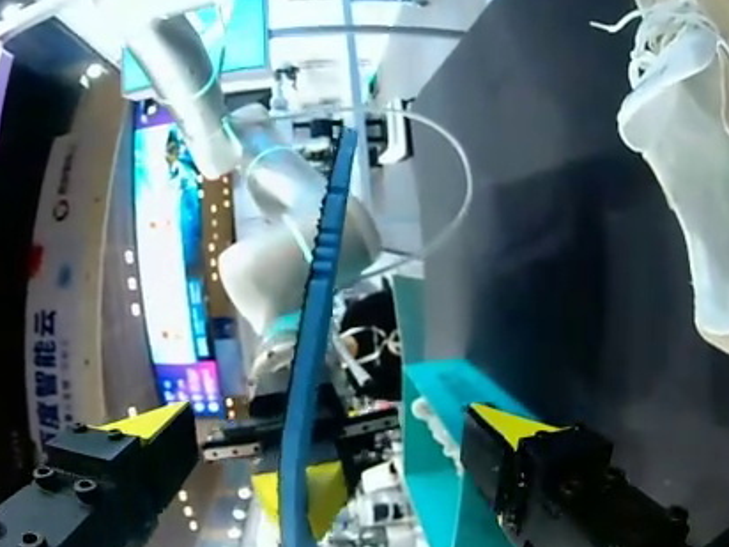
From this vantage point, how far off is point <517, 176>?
0.51 metres

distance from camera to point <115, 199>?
4.97 metres

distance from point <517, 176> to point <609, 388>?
0.33 metres

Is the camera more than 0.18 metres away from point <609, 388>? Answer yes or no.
yes

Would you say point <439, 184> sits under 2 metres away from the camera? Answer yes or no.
yes

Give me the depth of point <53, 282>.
3.96 metres

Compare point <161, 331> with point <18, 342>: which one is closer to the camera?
point <18, 342>

